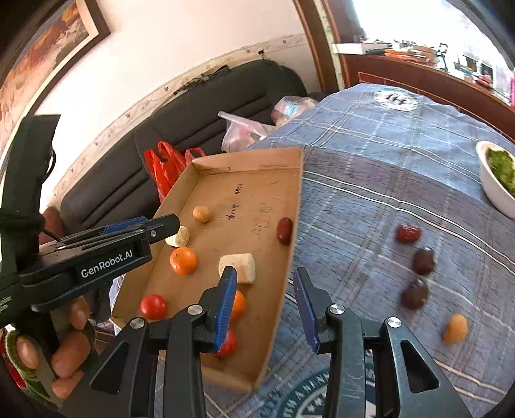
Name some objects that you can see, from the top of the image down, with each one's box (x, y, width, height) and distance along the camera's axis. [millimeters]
black leather sofa: [60, 59, 246, 174], 925 mm
clear plastic bag: [271, 96, 47, 32], 812 mm
clear plastic bag: [218, 111, 59, 41], 832 mm
red plastic bag: [144, 141, 61, 62], 865 mm
cardboard box: [111, 148, 191, 244], 282 mm
red date: [276, 217, 17, 28], 220 mm
red date: [396, 224, 25, 19], 169 mm
orange fruit: [170, 247, 27, 27], 215 mm
orange fruit: [230, 290, 16, 33], 171 mm
red tomato: [140, 294, 28, 26], 187 mm
red tomato: [214, 328, 24, 30], 151 mm

